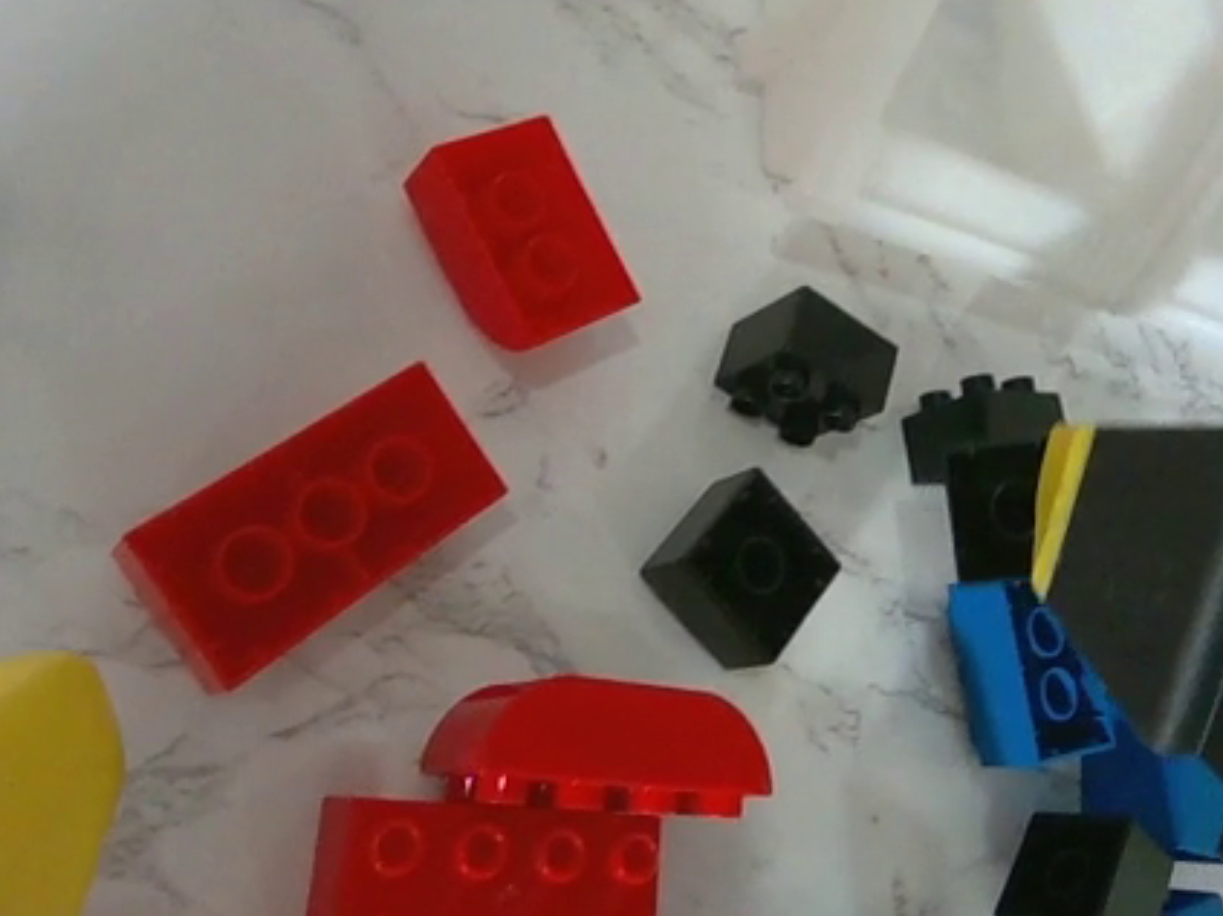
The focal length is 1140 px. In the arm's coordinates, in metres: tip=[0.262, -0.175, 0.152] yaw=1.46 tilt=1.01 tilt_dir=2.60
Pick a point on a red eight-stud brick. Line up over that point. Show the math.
Red eight-stud brick: at (490, 891)
Going straight down, the gripper lands at: (255, 754)
Gap right in the image ≈ 0.039 m
Gap up in the image ≈ -0.023 m
Image right, in the arm's axes = (cos(yaw), sin(yaw)) = (cos(1.46), sin(1.46)) = (0.111, 0.994)
Image up, in the arm's axes = (-sin(yaw), cos(yaw)) = (-0.994, 0.111)
Move = gap right × image right + gap up × image up = 0.039 × (0.111, 0.994) + (-0.023) × (-0.994, 0.111) = (0.027, 0.036) m
Target = tip + move = (0.262, -0.175) + (0.027, 0.036) = (0.289, -0.139) m
Length of the move = √(0.027² + 0.036²) = 0.045 m
Lined up to begin with (within 0.02 m)? 0.045 ≥ 0.02, so no
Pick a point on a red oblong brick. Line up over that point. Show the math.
Red oblong brick: at (319, 524)
Going straight down, the gripper lands at: (255, 754)
Gap right in the image ≈ 0.002 m
Gap up in the image ≈ 0.039 m
Image right, in the arm's axes = (cos(yaw), sin(yaw)) = (cos(1.46), sin(1.46)) = (0.111, 0.994)
Image up, in the arm's axes = (-sin(yaw), cos(yaw)) = (-0.994, 0.111)
Move = gap right × image right + gap up × image up = 0.002 × (0.111, 0.994) + 0.039 × (-0.994, 0.111) = (-0.039, 0.006) m
Target = tip + move = (0.262, -0.175) + (-0.039, 0.006) = (0.223, -0.169) m
Length of the move = √((-0.039)² + 0.006²) = 0.039 m
Lined up to begin with (within 0.02 m)? 0.039 ≥ 0.02, so no
